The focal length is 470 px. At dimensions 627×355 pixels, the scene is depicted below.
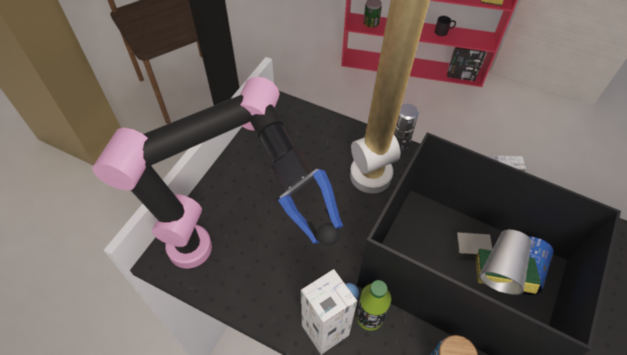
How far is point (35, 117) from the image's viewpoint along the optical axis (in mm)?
2215

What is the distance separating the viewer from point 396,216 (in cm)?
114.9

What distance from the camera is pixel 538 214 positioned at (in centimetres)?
102.4

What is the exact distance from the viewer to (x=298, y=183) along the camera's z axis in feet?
2.95

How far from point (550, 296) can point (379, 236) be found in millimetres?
408

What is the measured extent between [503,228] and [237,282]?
0.63 meters

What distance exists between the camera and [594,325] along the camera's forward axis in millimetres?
782

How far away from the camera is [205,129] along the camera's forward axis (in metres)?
0.89

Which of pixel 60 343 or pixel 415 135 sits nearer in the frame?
pixel 60 343

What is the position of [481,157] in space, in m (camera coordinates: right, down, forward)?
(0.352, -0.041, 0.986)

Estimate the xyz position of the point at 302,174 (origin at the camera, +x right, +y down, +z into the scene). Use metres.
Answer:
(-0.020, -0.006, 0.885)

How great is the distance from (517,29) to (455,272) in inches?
74.21

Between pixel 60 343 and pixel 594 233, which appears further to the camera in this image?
pixel 60 343

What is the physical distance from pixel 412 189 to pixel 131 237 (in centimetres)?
67.2

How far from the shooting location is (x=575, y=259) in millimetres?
1028

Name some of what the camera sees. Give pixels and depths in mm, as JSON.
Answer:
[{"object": "bottle", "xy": [373, 305], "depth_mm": 895}, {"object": "cup", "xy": [509, 262], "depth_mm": 884}, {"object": "block", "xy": [470, 245], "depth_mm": 1066}, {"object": "can", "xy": [406, 125], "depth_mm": 1180}]

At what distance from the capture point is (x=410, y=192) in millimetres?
1189

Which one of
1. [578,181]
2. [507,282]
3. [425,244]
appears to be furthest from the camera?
[578,181]
